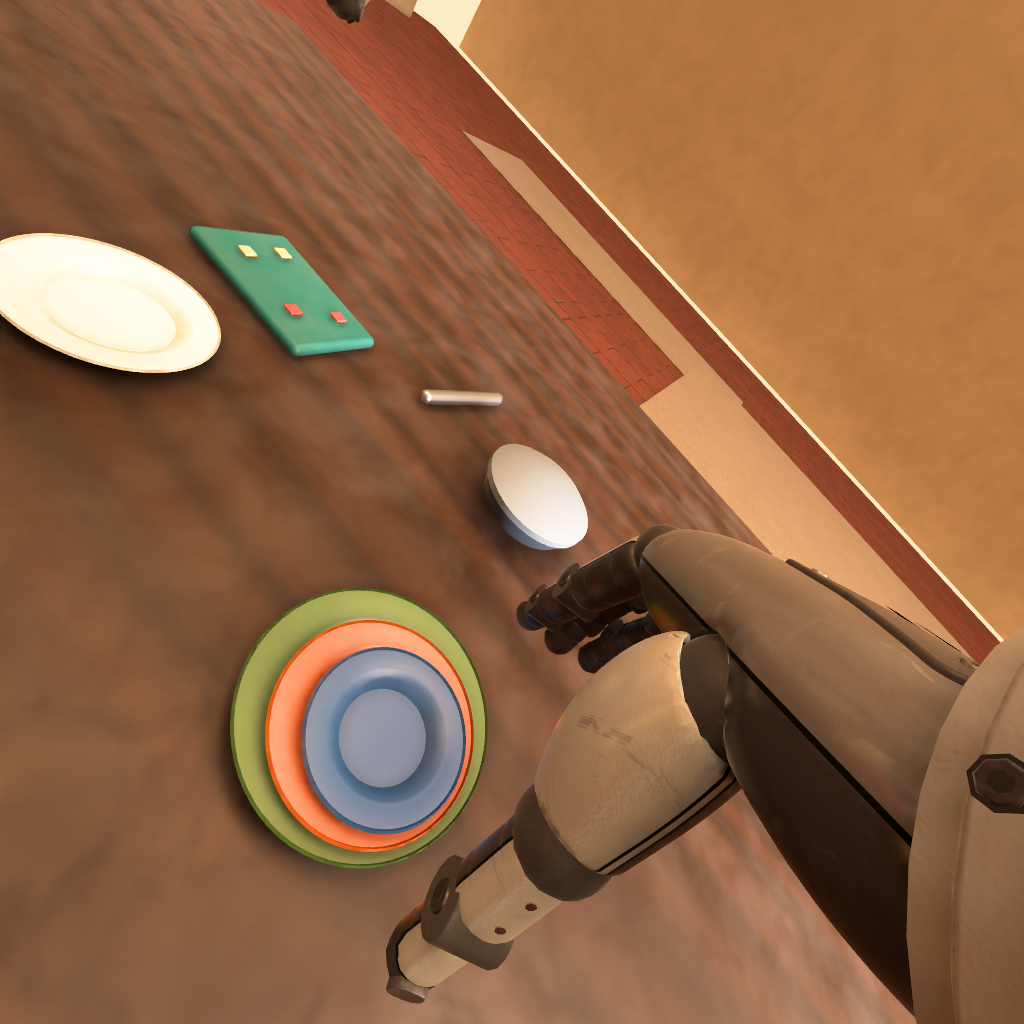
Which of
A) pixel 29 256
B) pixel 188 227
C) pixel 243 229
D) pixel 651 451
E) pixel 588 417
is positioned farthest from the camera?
pixel 651 451

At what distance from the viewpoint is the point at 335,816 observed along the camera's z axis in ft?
0.61

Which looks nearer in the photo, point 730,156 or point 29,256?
point 29,256

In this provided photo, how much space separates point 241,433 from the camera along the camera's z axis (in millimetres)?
279

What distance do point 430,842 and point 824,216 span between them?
8382mm

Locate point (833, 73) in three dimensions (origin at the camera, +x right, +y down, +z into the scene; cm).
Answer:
(384.3, -524.2, 585.5)

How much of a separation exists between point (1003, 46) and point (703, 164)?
301.0 centimetres

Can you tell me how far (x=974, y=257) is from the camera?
19.176 ft

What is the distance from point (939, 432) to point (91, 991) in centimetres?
879.2

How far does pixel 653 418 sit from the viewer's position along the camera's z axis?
309.3 cm

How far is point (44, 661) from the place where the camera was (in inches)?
6.87

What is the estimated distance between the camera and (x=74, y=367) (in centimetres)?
24.2

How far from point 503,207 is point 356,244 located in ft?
13.06

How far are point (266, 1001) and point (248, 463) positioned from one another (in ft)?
0.74

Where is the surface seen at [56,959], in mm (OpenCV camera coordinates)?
(-131, 128, 140)

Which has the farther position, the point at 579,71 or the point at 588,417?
the point at 579,71

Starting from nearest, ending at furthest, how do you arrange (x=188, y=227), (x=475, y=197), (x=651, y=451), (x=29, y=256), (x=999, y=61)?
(x=29, y=256) → (x=188, y=227) → (x=651, y=451) → (x=475, y=197) → (x=999, y=61)

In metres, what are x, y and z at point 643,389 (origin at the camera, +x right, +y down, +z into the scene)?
(0.905, -0.843, 3.371)

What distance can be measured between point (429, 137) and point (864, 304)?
5.97 m

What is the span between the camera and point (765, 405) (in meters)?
6.07

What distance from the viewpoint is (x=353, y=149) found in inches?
24.52

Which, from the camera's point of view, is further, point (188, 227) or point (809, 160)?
point (809, 160)

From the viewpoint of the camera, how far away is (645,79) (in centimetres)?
672.3
